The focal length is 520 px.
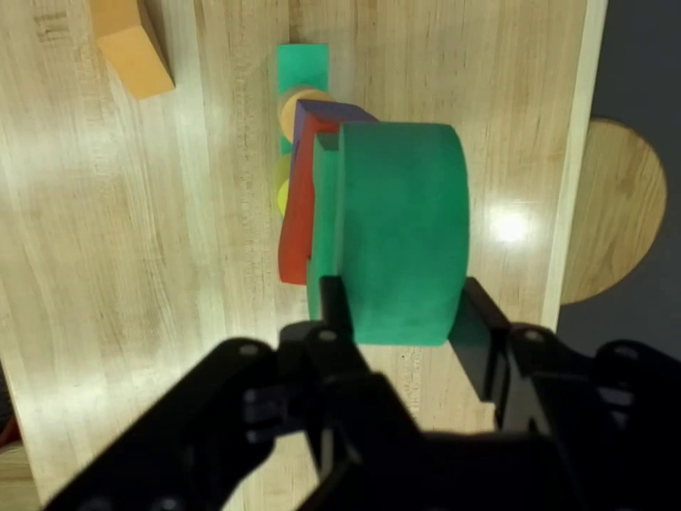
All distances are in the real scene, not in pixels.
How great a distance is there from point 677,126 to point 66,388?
109.0cm

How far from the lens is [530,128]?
53.1 centimetres

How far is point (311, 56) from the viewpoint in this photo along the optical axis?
401 millimetres

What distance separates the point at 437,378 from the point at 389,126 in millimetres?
496

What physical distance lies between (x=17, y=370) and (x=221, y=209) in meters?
0.28

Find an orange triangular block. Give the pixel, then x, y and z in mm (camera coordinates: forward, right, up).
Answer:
(133,52), at (412, -168, 164)

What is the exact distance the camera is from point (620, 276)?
3.305 feet

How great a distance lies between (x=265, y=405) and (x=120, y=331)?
477mm

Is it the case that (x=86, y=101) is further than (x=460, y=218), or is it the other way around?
(x=86, y=101)

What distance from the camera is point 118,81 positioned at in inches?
17.87

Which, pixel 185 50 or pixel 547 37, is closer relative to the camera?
pixel 185 50

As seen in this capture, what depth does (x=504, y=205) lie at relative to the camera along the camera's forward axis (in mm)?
555

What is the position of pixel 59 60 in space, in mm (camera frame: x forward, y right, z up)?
(441, -245, 171)

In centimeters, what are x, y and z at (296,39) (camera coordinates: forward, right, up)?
(46.7, -4.0, 19.5)

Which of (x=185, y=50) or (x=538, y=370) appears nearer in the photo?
(x=538, y=370)

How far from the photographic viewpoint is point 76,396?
555 millimetres

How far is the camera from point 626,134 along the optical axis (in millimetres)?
914

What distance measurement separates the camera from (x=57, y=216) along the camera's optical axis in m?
0.49
